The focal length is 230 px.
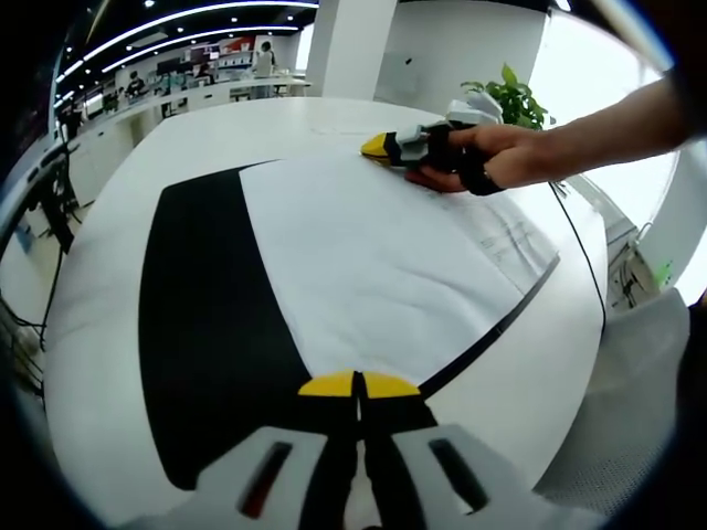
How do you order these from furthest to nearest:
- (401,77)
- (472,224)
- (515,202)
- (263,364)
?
1. (401,77)
2. (515,202)
3. (472,224)
4. (263,364)

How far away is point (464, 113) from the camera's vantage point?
0.703 ft

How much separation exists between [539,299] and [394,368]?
0.191 meters

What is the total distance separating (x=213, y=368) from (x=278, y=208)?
0.512 feet

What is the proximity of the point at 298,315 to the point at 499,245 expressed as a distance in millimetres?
221

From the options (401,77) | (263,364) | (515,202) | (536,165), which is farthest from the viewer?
(401,77)

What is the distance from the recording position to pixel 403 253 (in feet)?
0.628

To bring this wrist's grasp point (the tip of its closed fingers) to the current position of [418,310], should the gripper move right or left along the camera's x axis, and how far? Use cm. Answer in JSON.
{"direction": "right", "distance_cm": 3.9}

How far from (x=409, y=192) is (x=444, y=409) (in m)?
0.230

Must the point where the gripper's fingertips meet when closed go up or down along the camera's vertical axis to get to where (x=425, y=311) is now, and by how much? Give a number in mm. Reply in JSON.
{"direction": "up", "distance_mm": 26}

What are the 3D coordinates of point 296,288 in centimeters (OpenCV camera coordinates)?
(-4.1, 1.6, 15.4)

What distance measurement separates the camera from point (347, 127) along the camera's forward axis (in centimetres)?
46.7

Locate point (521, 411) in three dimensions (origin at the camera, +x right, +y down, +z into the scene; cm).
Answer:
(12.2, 10.7, 11.3)

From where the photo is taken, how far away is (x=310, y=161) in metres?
0.290

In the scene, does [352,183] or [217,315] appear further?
[352,183]

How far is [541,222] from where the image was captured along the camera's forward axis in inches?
13.48

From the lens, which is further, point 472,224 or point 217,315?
point 472,224

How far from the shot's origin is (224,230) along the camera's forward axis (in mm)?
183

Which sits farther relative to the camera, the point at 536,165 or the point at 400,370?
the point at 536,165

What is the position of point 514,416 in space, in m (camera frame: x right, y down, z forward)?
(0.112, 0.108, 0.110)

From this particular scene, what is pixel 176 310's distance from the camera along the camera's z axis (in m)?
0.124

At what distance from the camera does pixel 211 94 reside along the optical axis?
1.313 meters

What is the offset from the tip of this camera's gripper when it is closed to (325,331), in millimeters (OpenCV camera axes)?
(-22, -18, 21)

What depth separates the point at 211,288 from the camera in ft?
0.466

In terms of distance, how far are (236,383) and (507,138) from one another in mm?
299

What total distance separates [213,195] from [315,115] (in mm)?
454

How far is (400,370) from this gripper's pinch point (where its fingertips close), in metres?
0.025
